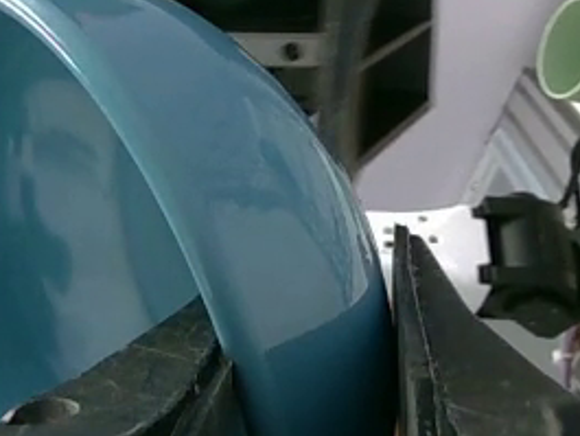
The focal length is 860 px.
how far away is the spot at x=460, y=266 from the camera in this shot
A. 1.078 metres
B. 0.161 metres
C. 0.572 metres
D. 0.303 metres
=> C. 0.572 metres
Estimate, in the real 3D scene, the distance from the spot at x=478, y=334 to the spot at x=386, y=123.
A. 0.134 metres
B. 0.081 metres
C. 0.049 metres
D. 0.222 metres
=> A. 0.134 metres
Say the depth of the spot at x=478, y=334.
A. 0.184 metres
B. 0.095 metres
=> B. 0.095 metres
